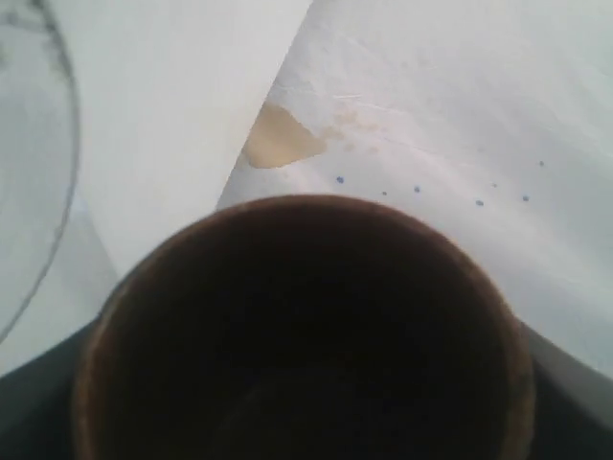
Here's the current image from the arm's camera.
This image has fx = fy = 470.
[INFO] measured depth of pixel 474,210: 669 mm
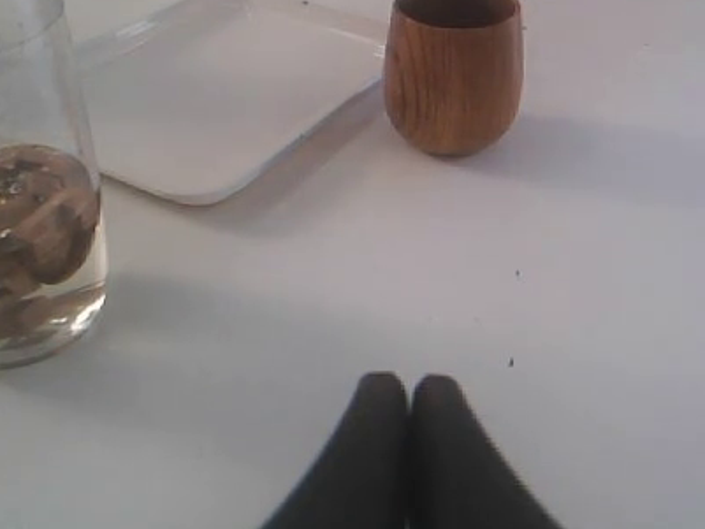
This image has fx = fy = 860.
[INFO] measured depth of pixel 623,522: 286 mm
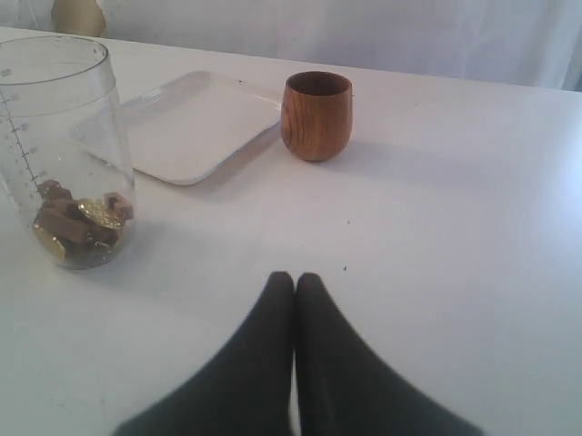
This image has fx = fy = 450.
[INFO] measured depth of pixel 406,111: 590 mm
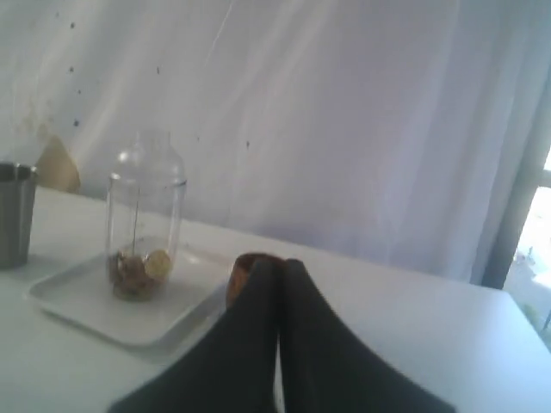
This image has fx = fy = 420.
[INFO] measured depth of pixel 55,282: 514 mm
